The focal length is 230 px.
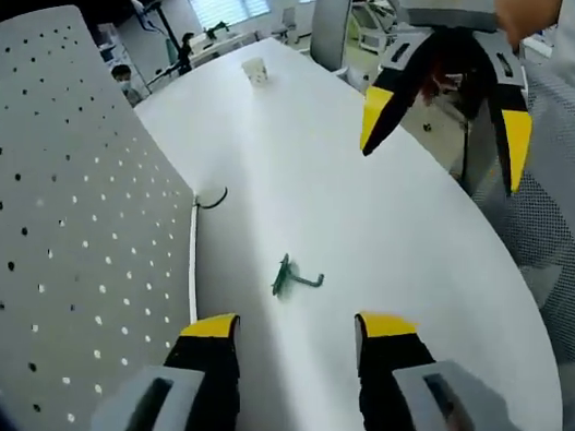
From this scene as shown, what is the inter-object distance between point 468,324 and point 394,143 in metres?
0.263

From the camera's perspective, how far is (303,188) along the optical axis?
0.995ft

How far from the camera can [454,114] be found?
4.304ft

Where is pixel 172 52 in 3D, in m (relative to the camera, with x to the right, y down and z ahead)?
(-0.938, -1.288, 1.343)

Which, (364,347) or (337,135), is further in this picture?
(337,135)

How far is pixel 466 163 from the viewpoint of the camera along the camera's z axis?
221mm

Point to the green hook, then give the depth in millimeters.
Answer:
(287, 274), 234 millimeters

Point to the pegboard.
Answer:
(42, 225)

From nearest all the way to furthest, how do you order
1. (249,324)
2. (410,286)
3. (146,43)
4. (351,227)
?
1. (410,286)
2. (249,324)
3. (351,227)
4. (146,43)

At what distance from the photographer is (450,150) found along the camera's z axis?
4.063ft

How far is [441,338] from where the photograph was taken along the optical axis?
0.149 m

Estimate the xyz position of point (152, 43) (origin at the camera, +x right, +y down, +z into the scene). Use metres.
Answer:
(-2.789, -3.427, 3.070)

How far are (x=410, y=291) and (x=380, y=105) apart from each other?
16.5cm

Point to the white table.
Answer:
(380,214)

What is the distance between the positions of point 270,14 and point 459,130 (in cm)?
480.9

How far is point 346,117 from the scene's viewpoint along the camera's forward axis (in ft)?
1.238

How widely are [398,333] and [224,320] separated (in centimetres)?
7.8

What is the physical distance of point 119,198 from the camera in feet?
0.590

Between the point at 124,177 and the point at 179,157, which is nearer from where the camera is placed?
the point at 124,177

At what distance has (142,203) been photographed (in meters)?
0.216
